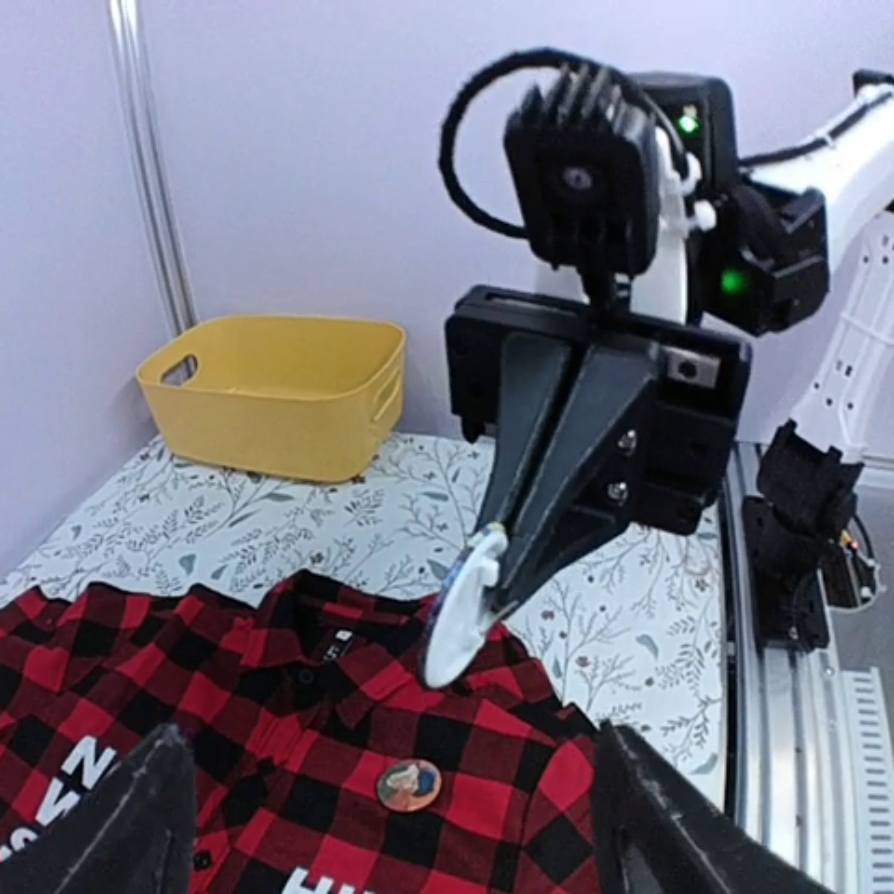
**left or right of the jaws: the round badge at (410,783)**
right

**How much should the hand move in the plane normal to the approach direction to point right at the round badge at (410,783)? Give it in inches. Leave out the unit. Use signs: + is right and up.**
[0.5, -11.2]

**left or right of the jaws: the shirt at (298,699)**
left

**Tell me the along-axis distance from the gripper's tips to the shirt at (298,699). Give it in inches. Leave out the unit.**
10.5

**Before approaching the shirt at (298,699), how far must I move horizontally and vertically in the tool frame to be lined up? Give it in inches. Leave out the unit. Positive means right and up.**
[-2.9, -11.6]

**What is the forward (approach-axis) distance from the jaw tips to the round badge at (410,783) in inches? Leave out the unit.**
7.2

